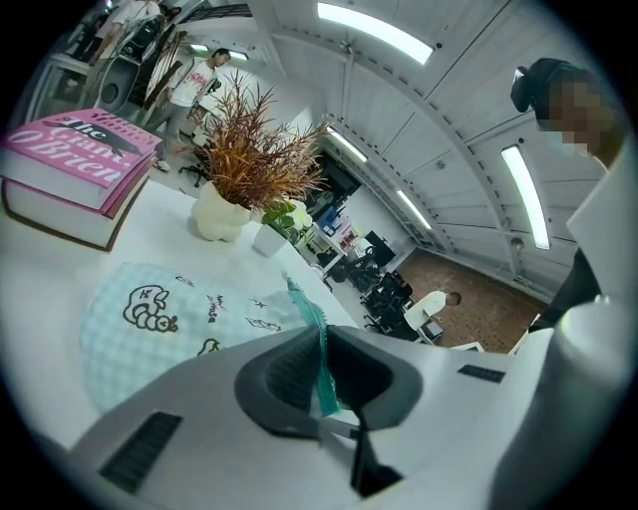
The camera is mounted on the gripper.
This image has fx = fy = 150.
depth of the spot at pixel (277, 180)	7.4 in
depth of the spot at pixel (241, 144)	6.1 in
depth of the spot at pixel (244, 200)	9.1 in
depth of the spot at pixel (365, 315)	115.3 in
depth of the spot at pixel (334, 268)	88.6 in
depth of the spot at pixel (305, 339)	3.3 in
